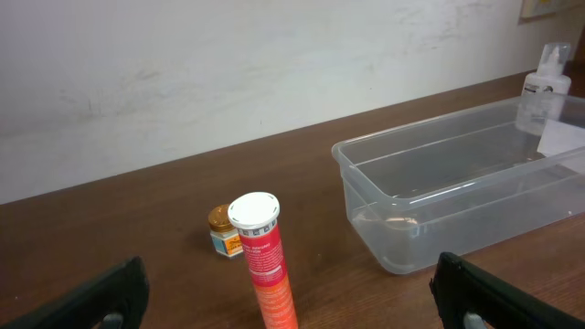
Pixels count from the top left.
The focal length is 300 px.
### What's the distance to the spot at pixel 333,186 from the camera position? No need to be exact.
about 45 centimetres

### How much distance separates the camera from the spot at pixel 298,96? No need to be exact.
about 64 centimetres

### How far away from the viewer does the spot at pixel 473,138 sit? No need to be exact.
about 38 centimetres

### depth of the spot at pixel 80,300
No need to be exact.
about 7 centimetres

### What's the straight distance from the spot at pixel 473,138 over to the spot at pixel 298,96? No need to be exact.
about 35 centimetres

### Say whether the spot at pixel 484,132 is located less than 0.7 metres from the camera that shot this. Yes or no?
yes

